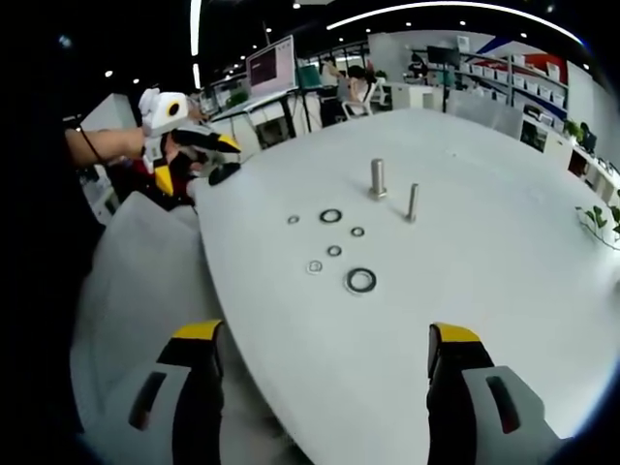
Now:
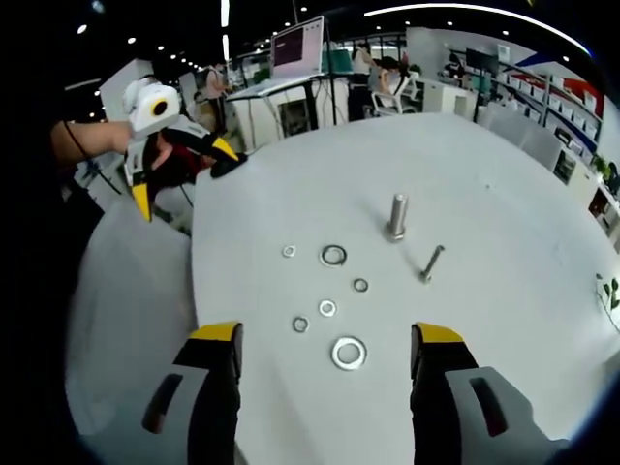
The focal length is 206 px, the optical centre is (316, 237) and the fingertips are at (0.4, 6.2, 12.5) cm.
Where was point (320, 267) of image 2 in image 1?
[321, 226]
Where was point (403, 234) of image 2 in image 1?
[385, 193]
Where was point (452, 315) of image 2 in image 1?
[441, 242]
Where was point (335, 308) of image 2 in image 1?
[341, 251]
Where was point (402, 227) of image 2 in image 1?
[383, 187]
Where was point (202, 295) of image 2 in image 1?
[220, 267]
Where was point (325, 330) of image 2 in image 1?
[335, 267]
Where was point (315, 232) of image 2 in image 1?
[311, 202]
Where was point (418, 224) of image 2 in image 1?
[397, 184]
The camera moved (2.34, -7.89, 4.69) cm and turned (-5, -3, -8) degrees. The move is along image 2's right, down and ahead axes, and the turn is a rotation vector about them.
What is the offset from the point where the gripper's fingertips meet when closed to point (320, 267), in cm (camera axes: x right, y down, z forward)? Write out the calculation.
Match in image 1: (321, 226)
Lens distortion: small
Corrected for the turn = (321, 226) rotated by (5, 3, 8) degrees = (335, 209)
Shift in y = 209 − 267 = -58 px
Pixels from centre = 209 − 237 = -28 px
Depth = (focal length × move down − pixels from centre × move ahead) / shift = (206 × (-7.89) − (-28) × 4.69) / (-58) = (-1625.34 − (-131.32)) / (-58) = -1494.02 / (-58) = 25.8 cm
Right of the camera ≈ 0.4 cm
Down from the camera ≈ 3.9 cm
From the fingertips = (right, down, depth) − fingertips = (0.4, 3.9, 25.8) − (0.4, 6.2, 12.5) = (0.0, -2.3, 13.3) cm
Between the fingers? no
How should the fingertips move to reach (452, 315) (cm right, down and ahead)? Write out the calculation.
Match in image 1: (441, 242)
Lens distortion: too large to triangulate
Estimated depth ≈ 18.5 cm
Right of the camera ≈ 15.5 cm
Down from the camera ≈ 8.9 cm
From the fingertips = (right, down, depth) − fingertips = (15.5, 8.9, 18.5) − (0.4, 6.2, 12.5) = (15.1, 2.7, 6.0) cm
Between the fingers? no
